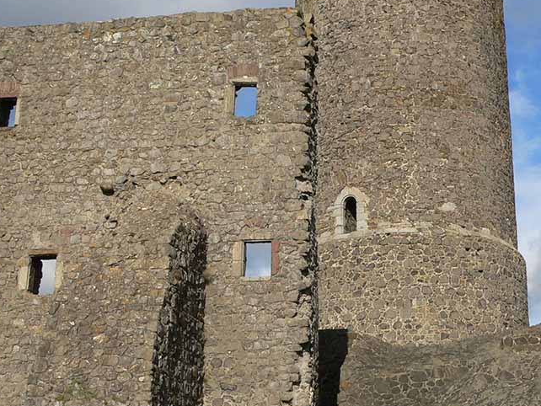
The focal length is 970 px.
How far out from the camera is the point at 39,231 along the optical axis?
45.4ft

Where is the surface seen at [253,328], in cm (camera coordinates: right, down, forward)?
(-22, 164, 1290)

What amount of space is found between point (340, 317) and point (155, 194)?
8230mm

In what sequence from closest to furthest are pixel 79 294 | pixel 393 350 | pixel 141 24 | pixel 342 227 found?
1. pixel 79 294
2. pixel 141 24
3. pixel 393 350
4. pixel 342 227

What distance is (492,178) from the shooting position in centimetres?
2154

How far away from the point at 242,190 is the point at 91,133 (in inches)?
94.9

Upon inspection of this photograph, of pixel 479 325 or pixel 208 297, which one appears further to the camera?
pixel 479 325

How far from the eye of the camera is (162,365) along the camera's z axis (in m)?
11.7

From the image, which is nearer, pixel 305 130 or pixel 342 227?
pixel 305 130

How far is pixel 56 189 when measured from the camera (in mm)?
13985

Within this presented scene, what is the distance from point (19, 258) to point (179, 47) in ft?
12.2

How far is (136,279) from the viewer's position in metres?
12.0

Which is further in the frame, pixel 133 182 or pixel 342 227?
pixel 342 227

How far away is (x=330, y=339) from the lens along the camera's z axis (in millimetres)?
17904

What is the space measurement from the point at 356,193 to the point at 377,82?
2.55 m

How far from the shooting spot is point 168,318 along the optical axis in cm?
1194

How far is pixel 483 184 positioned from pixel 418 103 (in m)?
2.32

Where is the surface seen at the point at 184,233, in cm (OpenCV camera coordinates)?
(-109, 39, 1267)

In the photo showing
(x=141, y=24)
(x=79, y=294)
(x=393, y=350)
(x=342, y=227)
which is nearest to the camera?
(x=79, y=294)

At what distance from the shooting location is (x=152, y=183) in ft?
45.1

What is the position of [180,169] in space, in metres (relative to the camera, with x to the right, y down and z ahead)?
(-1.24, -0.47, 13.71)

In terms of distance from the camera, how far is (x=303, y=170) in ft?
44.1

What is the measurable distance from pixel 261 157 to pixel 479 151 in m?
9.23
